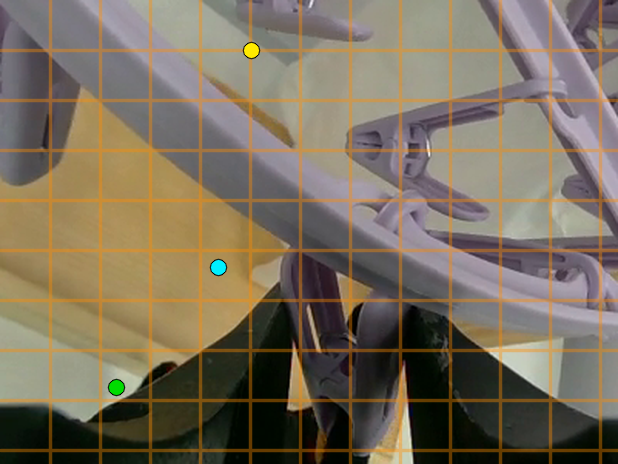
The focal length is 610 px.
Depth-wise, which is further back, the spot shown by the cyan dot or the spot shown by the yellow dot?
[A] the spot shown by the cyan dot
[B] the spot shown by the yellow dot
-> B
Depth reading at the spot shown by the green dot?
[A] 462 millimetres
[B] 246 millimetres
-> A
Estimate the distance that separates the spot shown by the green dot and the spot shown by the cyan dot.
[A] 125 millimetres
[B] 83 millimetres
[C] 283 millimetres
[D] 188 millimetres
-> A
